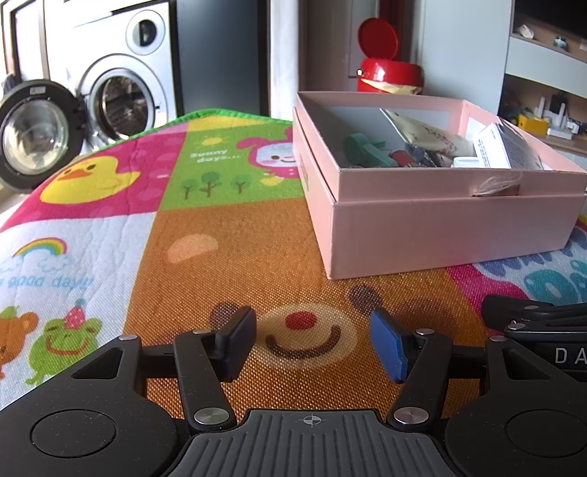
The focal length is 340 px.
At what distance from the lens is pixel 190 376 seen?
0.077m

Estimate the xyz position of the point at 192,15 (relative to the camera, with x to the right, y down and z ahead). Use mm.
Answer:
(-375, -800, 988)

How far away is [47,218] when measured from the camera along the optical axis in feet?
0.825

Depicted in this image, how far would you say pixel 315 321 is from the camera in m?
0.171

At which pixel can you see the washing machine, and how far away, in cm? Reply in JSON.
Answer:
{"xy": [129, 78], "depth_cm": 114.9}

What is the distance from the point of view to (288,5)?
93.7 cm

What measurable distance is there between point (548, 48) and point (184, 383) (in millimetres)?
1929

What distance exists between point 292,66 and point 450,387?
3.780 ft

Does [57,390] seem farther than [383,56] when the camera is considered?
No

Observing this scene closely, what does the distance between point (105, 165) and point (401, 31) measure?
5.174ft

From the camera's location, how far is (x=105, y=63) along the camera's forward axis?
1113mm

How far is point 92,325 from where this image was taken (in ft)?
0.538

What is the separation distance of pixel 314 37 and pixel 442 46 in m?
0.612

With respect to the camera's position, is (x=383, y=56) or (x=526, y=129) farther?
(x=526, y=129)

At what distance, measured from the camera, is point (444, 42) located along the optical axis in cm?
126.3

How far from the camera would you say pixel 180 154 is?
1.201ft

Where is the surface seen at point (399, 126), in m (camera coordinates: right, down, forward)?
(0.088, -0.093, 0.261)

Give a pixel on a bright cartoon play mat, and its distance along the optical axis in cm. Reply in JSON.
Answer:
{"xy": [97, 218], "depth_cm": 25.6}

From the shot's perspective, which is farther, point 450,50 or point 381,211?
point 450,50
